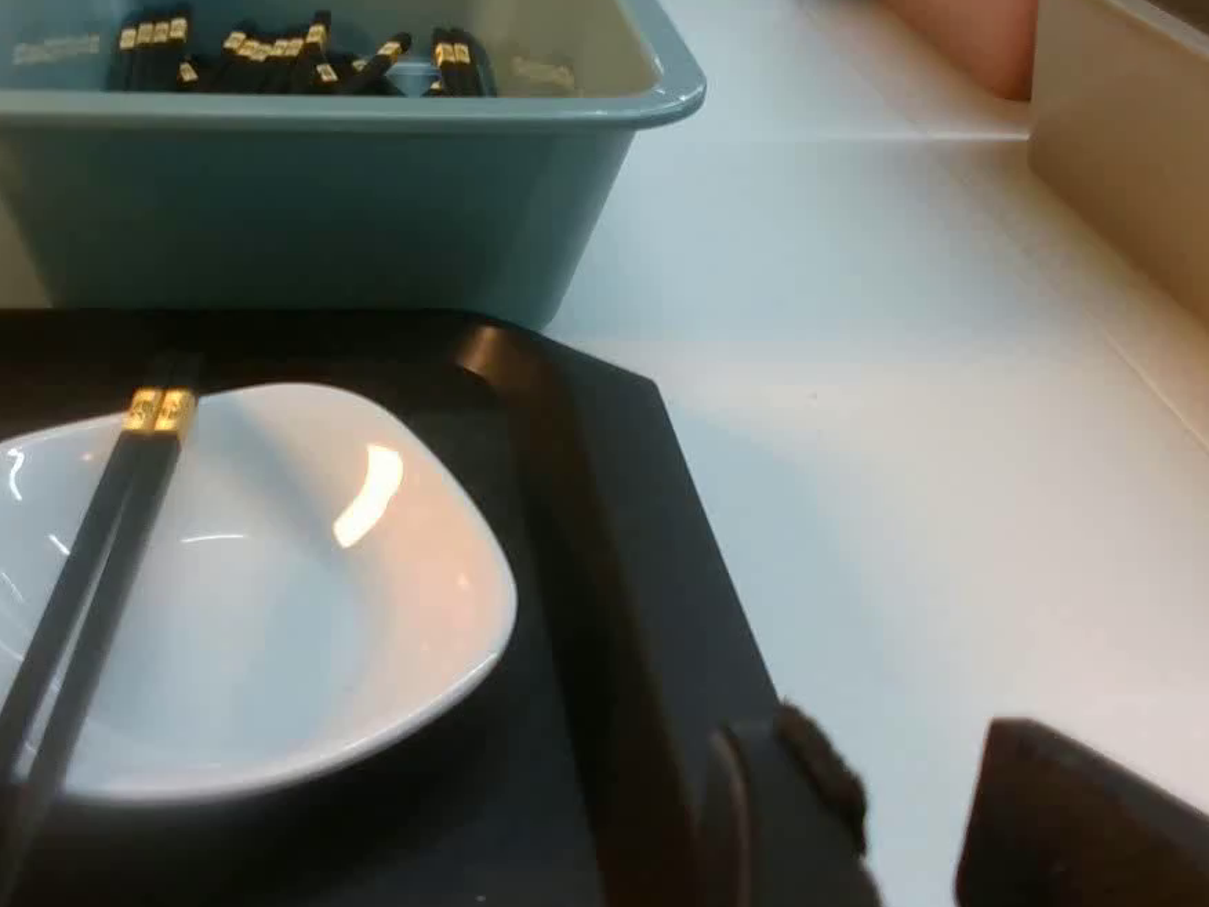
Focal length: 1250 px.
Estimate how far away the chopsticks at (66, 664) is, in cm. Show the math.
Physical size ≈ 1.6 cm
Endpoints: (28, 649), (99, 677)
Size in the image = sqrt((99 - 28)^2 + (677 - 649)^2) = 76 px
Depth = focal length * physical size / size in the image = 1250 * 1.6 / 76 = 26.3 cm
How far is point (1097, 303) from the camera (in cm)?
45.1
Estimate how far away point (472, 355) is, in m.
0.390
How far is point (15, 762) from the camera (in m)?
0.244
